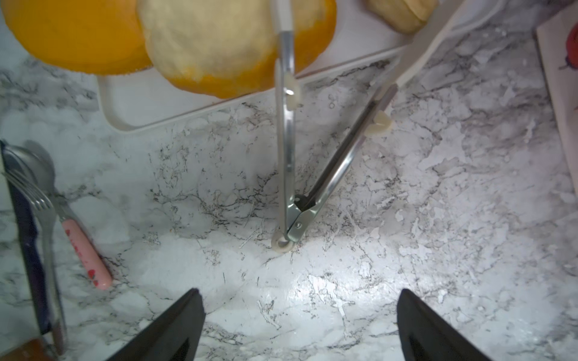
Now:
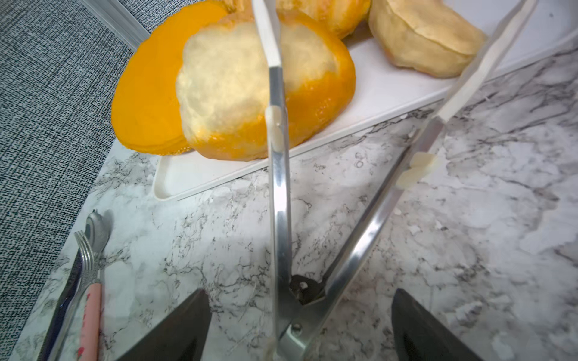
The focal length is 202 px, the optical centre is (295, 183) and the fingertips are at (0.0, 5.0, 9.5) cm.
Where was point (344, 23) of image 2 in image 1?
out of view
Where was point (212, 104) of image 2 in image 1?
[207, 46]
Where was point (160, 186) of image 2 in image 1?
[113, 115]
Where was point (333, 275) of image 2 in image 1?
[320, 191]
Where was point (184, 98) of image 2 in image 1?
[162, 27]
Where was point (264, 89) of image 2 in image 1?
[263, 37]
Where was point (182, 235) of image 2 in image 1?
[163, 167]
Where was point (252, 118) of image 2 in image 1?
[251, 66]
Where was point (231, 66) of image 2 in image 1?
[228, 6]
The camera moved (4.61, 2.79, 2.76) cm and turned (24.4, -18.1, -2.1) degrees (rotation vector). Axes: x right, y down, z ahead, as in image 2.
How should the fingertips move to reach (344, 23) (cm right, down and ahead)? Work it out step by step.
Match in image 1: out of view, so can't triangulate
Estimated depth ≈ 15.9 cm
Right of the camera ≈ 3.8 cm
Down from the camera ≈ -11.9 cm
From the fingertips = (right, down, depth) - fingertips = (3.8, -11.9, 15.9) - (0.0, 5.0, 9.5) = (3.8, -16.9, 6.4) cm
Would the fingertips close on that exact spot? no
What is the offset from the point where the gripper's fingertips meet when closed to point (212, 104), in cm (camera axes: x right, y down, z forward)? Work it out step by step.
Match in image 1: (207, 46)
Lens distortion: small
Corrected for the turn = (207, 46) rotated by (-24.4, 18.1, 2.1) degrees = (287, 152)
Disparity in x = 287 - 212 = 75 px
Pixels from centre = 287 - 295 = -8 px
Depth = (focal length · move right - pixels from centre · move ahead) / disparity = (202 · 4.61 - (-8) · 2.76) / 75 = (931.22 - (-22.08)) / 75 = 953.3 / 75 = 12.7 cm
Right of the camera ≈ -5.2 cm
Down from the camera ≈ -4.7 cm
From the fingertips = (right, down, depth) - fingertips = (-5.2, -4.7, 12.7) - (0.0, 5.0, 9.5) = (-5.2, -9.7, 3.2) cm
Would the fingertips close on that exact spot? no
